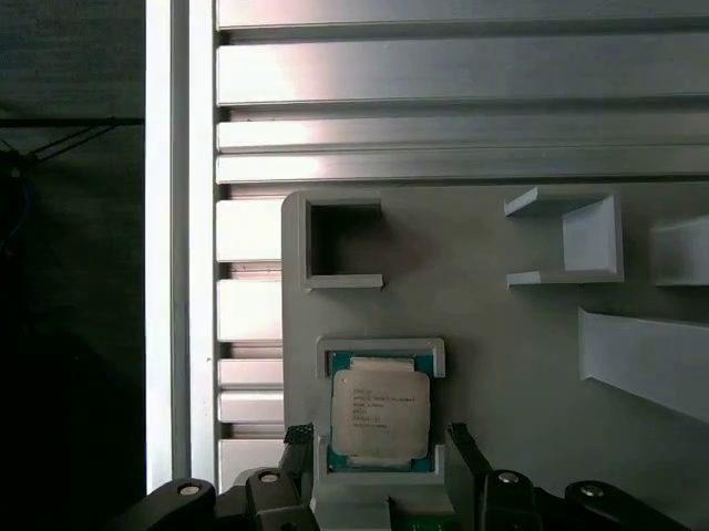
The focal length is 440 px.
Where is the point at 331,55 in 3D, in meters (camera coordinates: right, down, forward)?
(-0.010, -0.109, 0.222)

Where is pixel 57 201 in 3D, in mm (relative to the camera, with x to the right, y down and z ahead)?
(-743, -172, 1096)

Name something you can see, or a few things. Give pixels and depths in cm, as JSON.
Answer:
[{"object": "cpu", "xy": [379, 413], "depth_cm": 19.3}, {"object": "grey tray", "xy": [497, 333], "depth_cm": 20.9}]

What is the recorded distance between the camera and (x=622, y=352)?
0.177 metres

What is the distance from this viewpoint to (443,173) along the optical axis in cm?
21.8

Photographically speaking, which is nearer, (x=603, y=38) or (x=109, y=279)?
(x=603, y=38)

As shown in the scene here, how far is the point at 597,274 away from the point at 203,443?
0.644 feet

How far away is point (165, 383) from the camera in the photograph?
220mm

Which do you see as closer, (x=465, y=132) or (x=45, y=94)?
(x=465, y=132)

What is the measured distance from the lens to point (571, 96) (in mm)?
217

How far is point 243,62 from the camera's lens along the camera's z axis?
0.223 metres

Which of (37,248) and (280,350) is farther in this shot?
(37,248)

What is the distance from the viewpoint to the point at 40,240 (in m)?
1.092

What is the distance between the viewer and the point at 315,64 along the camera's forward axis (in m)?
0.222

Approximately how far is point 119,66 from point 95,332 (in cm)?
67.5

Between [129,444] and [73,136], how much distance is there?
0.743 meters

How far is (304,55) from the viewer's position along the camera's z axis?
22.2 cm

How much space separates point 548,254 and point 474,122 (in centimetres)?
7.5
